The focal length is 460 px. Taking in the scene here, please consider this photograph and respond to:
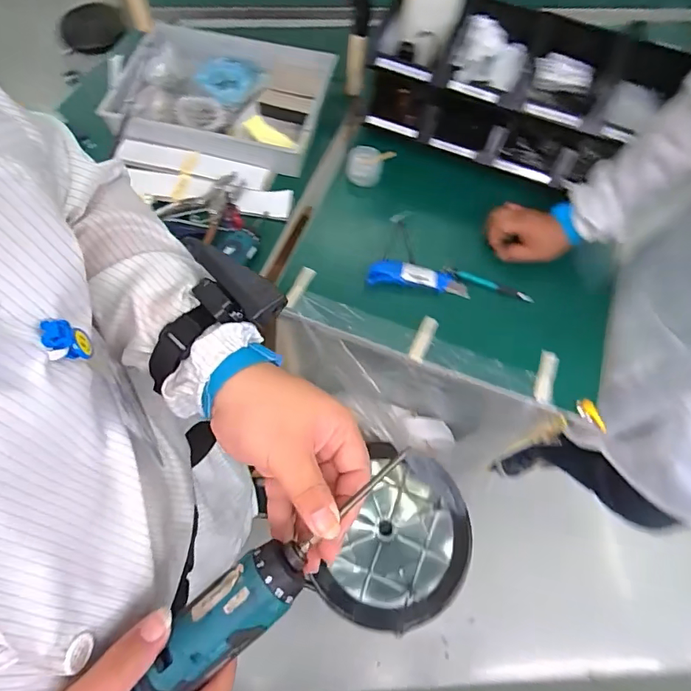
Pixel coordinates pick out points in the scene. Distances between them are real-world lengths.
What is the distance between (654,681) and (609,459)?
111.4cm

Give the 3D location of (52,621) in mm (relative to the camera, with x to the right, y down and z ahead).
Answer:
(-158, 148, 251)

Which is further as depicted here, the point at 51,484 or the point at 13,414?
the point at 51,484

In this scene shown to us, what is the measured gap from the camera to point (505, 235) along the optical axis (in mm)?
700

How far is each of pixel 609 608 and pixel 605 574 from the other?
73mm

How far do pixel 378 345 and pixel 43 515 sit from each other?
48.5cm

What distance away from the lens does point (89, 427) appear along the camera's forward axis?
0.879ft

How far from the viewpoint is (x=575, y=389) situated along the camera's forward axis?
0.708 m

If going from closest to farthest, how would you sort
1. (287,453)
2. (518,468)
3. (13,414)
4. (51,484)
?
(13,414) < (51,484) < (287,453) < (518,468)

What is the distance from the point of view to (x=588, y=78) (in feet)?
2.318

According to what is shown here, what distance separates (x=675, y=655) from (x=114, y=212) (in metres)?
1.444

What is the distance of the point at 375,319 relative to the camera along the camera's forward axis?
2.253 ft

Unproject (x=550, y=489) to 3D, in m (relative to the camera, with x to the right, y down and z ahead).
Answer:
(0.545, 0.380, 1.264)

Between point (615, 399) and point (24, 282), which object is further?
point (615, 399)

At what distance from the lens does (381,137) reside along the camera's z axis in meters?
0.798

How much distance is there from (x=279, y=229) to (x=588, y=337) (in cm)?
52.5

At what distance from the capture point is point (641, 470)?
30.27 inches

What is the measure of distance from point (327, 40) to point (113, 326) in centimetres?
72.5

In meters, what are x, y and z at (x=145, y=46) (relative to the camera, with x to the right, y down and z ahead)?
(-0.325, -0.486, 0.717)

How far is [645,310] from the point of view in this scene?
652 mm

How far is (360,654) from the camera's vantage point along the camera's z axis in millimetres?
1098

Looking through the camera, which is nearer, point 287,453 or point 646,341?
point 287,453

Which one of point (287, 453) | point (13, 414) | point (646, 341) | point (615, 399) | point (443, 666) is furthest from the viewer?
point (443, 666)
